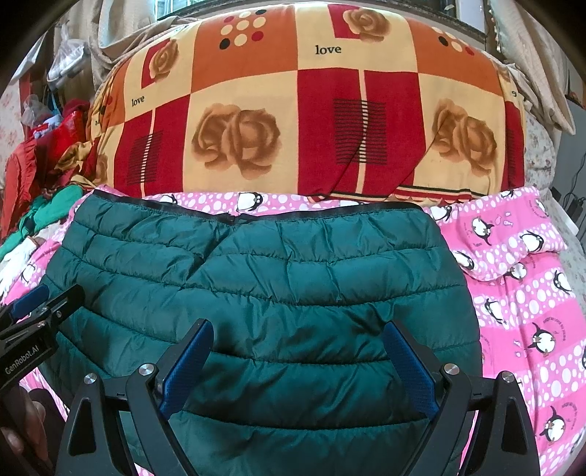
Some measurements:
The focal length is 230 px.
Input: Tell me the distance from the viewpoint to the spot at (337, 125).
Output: 0.375 metres
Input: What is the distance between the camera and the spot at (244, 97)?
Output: 0.376 metres
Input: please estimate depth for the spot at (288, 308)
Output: 0.151 metres
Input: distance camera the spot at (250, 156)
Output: 0.413 metres
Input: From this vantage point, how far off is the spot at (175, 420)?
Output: 0.095 metres
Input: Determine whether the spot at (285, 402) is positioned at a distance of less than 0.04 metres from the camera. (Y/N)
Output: N
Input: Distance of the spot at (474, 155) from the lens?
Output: 0.345 metres
